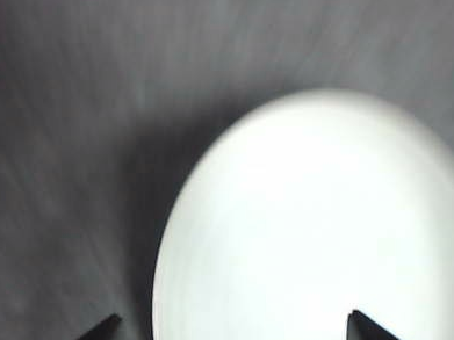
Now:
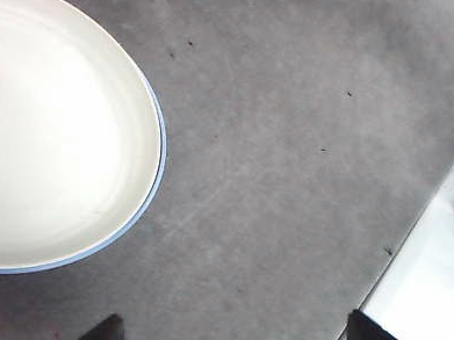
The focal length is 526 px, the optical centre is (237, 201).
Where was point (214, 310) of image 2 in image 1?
out of view
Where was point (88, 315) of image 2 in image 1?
out of view
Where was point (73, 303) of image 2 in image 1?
out of view
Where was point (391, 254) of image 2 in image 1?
out of view
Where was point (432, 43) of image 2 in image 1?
out of view
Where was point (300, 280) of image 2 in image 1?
out of view
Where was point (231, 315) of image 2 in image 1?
out of view
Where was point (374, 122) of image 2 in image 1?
out of view
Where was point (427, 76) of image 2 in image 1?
out of view
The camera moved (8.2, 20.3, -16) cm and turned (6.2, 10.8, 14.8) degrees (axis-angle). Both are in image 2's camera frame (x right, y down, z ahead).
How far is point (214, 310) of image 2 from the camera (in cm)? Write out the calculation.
Same point in image 1: out of view, so can't triangulate
Depth: about 36.7 cm
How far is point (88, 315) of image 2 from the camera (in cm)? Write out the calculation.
Same point in image 1: out of view, so can't triangulate
Depth: about 32.9 cm
